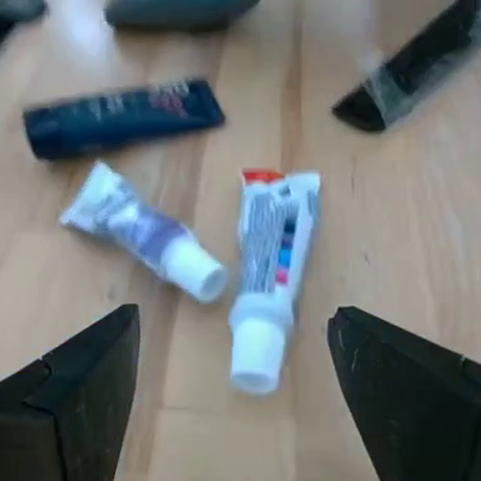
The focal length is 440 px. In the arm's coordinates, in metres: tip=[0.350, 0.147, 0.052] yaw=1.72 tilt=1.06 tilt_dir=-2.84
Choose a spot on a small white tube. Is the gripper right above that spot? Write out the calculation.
Small white tube: at (279, 197)
Where the gripper would land: (260, 386)
Gap right in the picture ~ 0.016 m
Gap up in the picture ~ 0.078 m
Picture right, in the arm's axes = (cos(yaw), sin(yaw)) = (cos(1.72), sin(1.72)) = (-0.149, 0.989)
Picture up, in the arm's axes = (-sin(yaw), cos(yaw)) = (-0.989, -0.149)
Move = gap right * picture right + gap up * picture up = 0.016 * (-0.149, 0.989) + 0.078 * (-0.989, -0.149) = (-0.080, 0.004) m
New position = tip + move = (0.350, 0.147) + (-0.080, 0.004) = (0.270, 0.151) m
Distance to move = sqrt((-0.080)**2 + 0.004**2) = 0.080 m
Lined up (within 0.02 m)? 0.080 >= 0.02, so no
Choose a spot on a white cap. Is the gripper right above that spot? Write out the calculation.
White cap: at (259, 336)
Where the gripper would land: (260, 386)
Gap right in the picture ~ 0.001 m
Gap up in the picture ~ 0.015 m
Picture right, in the arm's axes = (cos(yaw), sin(yaw)) = (cos(1.72), sin(1.72)) = (-0.149, 0.989)
Picture up, in the arm's axes = (-sin(yaw), cos(yaw)) = (-0.989, -0.149)
Move = gap right * picture right + gap up * picture up = 0.001 * (-0.149, 0.989) + 0.015 * (-0.989, -0.149) = (-0.015, -0.001) m
New position = tip + move = (0.350, 0.147) + (-0.015, -0.001) = (0.335, 0.146) m
Distance to move = sqrt((-0.015)**2 + (-0.001)**2) = 0.015 m
Lined up (within 0.02 m)? 0.015 < 0.02, so yes
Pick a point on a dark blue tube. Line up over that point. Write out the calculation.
Dark blue tube: at (75, 128)
Where the gripper would land: (260, 386)
Gap right in the picture ~ -0.077 m
Gap up in the picture ~ 0.133 m
Picture right, in the arm's axes = (cos(yaw), sin(yaw)) = (cos(1.72), sin(1.72)) = (-0.149, 0.989)
Picture up, in the arm's axes = (-sin(yaw), cos(yaw)) = (-0.989, -0.149)
Move = gap right * picture right + gap up * picture up = -0.077 * (-0.149, 0.989) + 0.133 * (-0.989, -0.149) = (-0.120, -0.096) m
New position = tip + move = (0.350, 0.147) + (-0.120, -0.096) = (0.230, 0.051) m
Distance to move = sqrt((-0.120)**2 + (-0.096)**2) = 0.154 m
Lined up to begin with (within 0.02 m)? 0.154 >= 0.02, so no
